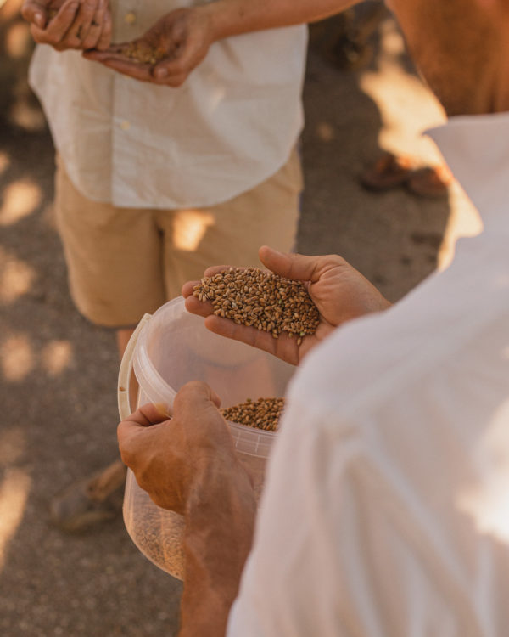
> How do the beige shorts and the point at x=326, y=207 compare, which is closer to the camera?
The beige shorts.
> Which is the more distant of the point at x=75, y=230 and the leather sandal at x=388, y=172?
The leather sandal at x=388, y=172.
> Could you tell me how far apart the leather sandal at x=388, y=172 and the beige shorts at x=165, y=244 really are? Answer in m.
Roughly 1.07 m.
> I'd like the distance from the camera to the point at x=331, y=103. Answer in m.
Roughly 2.75 m.
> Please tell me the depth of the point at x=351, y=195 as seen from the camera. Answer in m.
Roughly 2.49 m.
